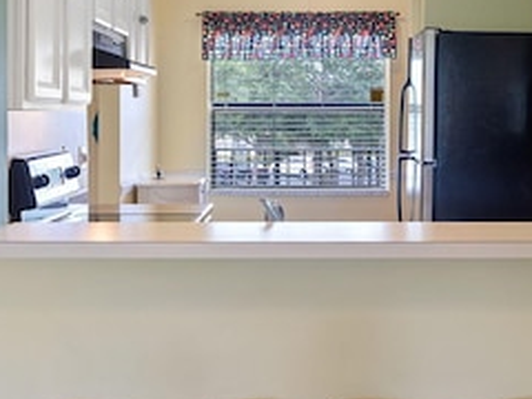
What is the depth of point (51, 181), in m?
2.60
